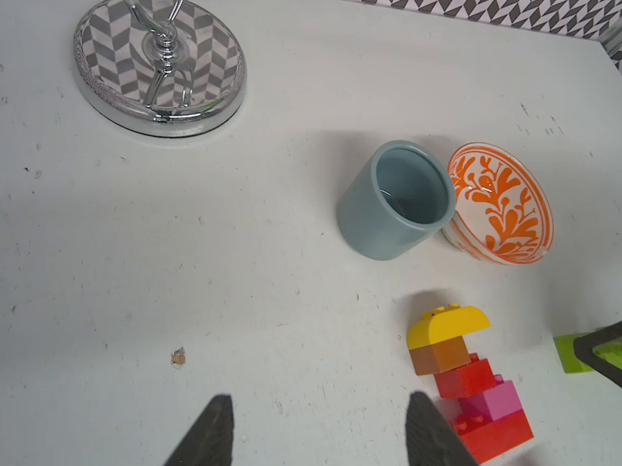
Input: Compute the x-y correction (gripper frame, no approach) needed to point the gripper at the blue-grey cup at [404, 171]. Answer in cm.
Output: 8.8 centimeters to the right; 3.2 centimeters down
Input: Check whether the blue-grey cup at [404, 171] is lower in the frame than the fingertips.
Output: no
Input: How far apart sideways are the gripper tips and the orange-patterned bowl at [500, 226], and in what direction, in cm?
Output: 20.0 centimeters to the right
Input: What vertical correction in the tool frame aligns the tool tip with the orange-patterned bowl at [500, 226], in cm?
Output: 10.0 centimeters down
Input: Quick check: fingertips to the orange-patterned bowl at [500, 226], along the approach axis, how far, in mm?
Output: roughly 252 millimeters
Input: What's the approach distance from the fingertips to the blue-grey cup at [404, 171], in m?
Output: roughly 0.225 meters
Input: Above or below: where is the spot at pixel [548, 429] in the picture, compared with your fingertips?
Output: below
